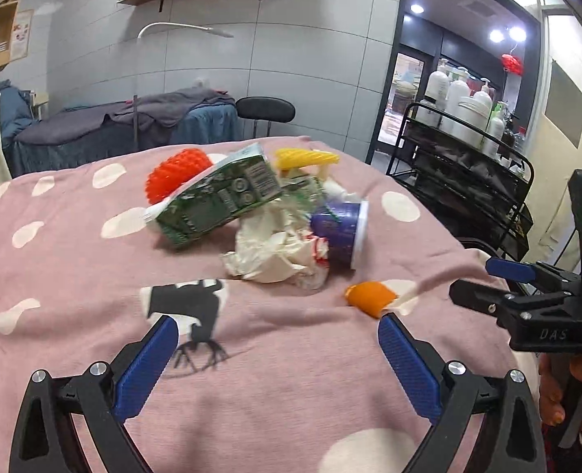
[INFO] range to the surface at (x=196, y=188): 20.4 cm.
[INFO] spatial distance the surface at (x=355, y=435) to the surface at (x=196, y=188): 22.1 cm.
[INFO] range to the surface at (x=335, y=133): 129.9 cm.
